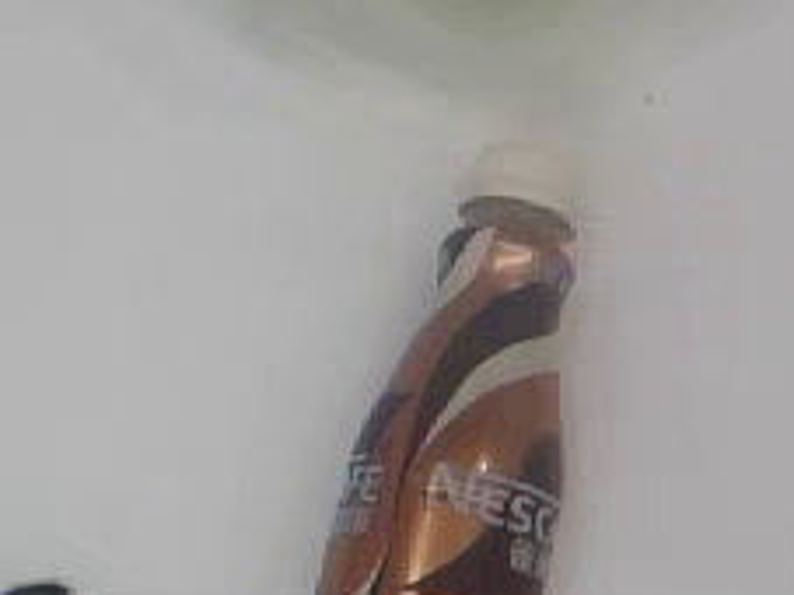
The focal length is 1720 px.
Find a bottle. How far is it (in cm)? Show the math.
Location: (442, 533)
Edge pixels: (366, 426), (559, 474)
Span in the image = sqrt((559 - 366)**2 + (474 - 426)**2) = 199 px
Actual span ~ 5.1 cm
Depth = focal length * actual span / span in the image = 1720 * 5.1 / 199 = 44.1 cm
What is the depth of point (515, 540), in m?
0.43
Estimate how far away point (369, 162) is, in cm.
51.0
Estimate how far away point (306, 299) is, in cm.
49.8
